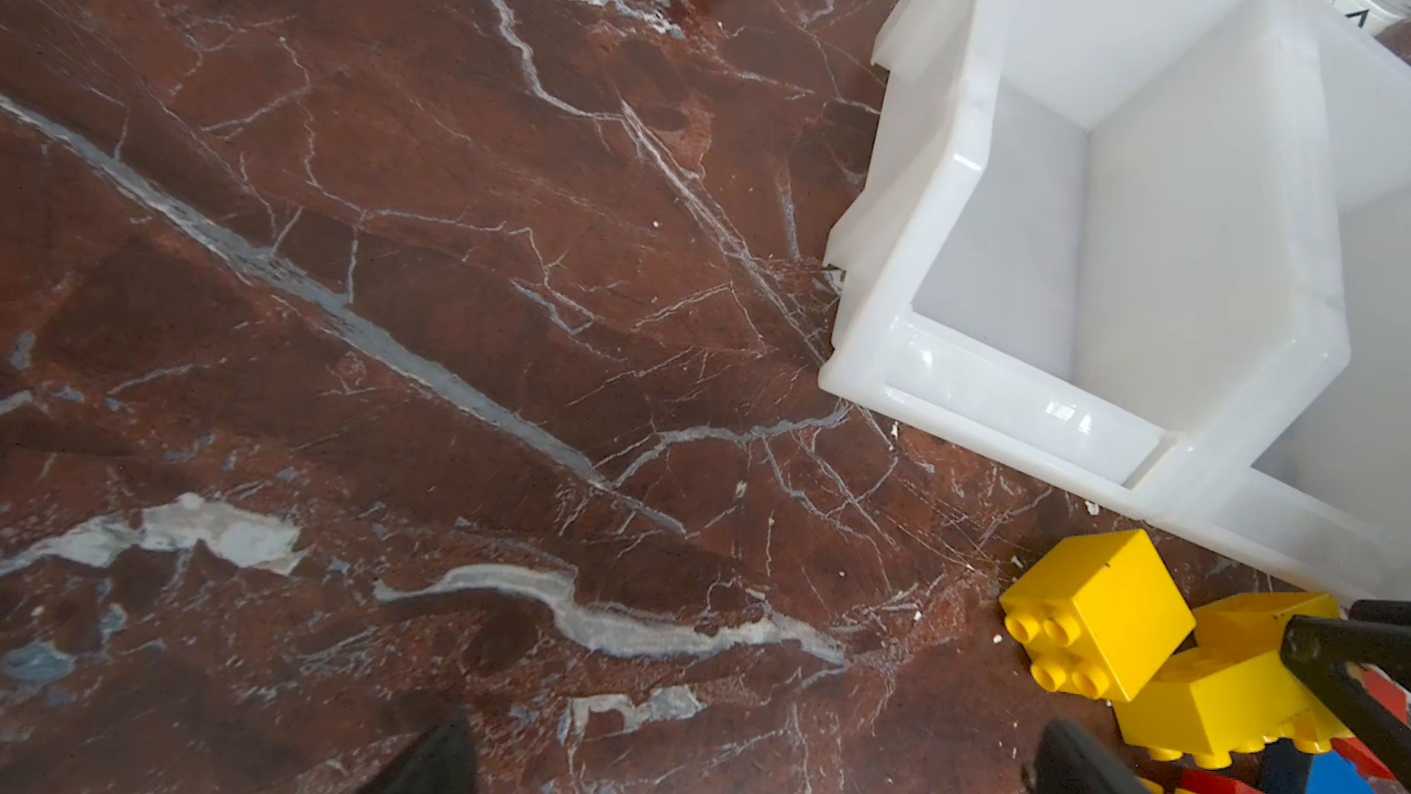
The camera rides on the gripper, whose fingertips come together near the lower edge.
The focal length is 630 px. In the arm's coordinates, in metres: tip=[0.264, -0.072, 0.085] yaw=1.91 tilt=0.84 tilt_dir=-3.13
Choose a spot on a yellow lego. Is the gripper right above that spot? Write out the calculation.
Yellow lego: at (1097, 611)
Where the gripper would land: (643, 702)
Error right in the image ≈ 0.126 m
Error up in the image ≈ 0.020 m
Image right, in the arm's axes = (cos(yaw), sin(yaw)) = (cos(1.91), sin(1.91)) = (-0.333, 0.943)
Image up, in the arm's axes = (-sin(yaw), cos(yaw)) = (-0.943, -0.333)
Move = error right · image right + error up · image up = 0.126 · (-0.333, 0.943) + 0.020 · (-0.943, -0.333) = (-0.061, 0.112) m
New position = tip + move = (0.264, -0.072) + (-0.061, 0.112) = (0.203, 0.040) m
Length of the move = √((-0.061)² + 0.112²) = 0.128 m
Lined up (within 0.02 m)? 0.128 ≥ 0.02, so no
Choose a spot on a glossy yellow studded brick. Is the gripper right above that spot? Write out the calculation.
Glossy yellow studded brick: at (1220, 703)
Where the gripper would land: (643, 702)
Error right in the image ≈ 0.171 m
Error up in the image ≈ -0.005 m
Image right, in the arm's axes = (cos(yaw), sin(yaw)) = (cos(1.91), sin(1.91)) = (-0.333, 0.943)
Image up, in the arm's axes = (-sin(yaw), cos(yaw)) = (-0.943, -0.333)
Move = error right · image right + error up · image up = 0.171 · (-0.333, 0.943) + (-0.005) · (-0.943, -0.333) = (-0.052, 0.163) m
New position = tip + move = (0.264, -0.072) + (-0.052, 0.163) = (0.212, 0.091) m
Length of the move = √((-0.052)² + 0.163²) = 0.171 m
Lined up (within 0.02 m)? 0.171 ≥ 0.02, so no
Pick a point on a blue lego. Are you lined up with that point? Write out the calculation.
Blue lego: at (1319, 785)
Where the gripper would land: (643, 702)
Error right in the image ≈ 0.235 m
Error up in the image ≈ -0.034 m
Image right, in the arm's axes = (cos(yaw), sin(yaw)) = (cos(1.91), sin(1.91)) = (-0.333, 0.943)
Image up, in the arm's axes = (-sin(yaw), cos(yaw)) = (-0.943, -0.333)
Move = error right · image right + error up · image up = 0.235 · (-0.333, 0.943) + (-0.034) · (-0.943, -0.333) = (-0.046, 0.233) m
New position = tip + move = (0.264, -0.072) + (-0.046, 0.233) = (0.218, 0.161) m
Length of the move = √((-0.046)² + 0.233²) = 0.237 m
Lined up (within 0.02 m)? 0.237 ≥ 0.02, so no
